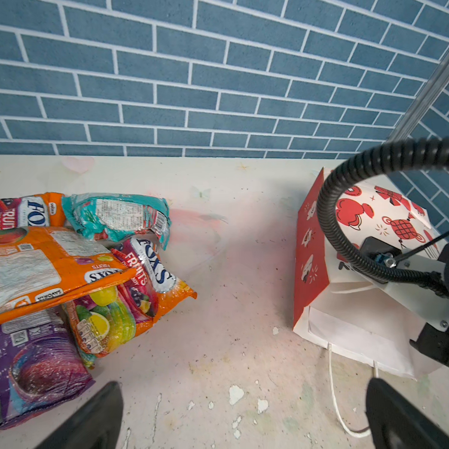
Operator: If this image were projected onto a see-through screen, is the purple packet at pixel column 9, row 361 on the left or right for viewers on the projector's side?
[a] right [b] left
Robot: [b] left
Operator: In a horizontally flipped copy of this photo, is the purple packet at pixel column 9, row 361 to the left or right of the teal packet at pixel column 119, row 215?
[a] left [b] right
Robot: [b] right
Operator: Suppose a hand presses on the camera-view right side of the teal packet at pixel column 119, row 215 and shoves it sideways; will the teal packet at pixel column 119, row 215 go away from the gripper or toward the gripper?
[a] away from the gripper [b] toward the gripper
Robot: [a] away from the gripper
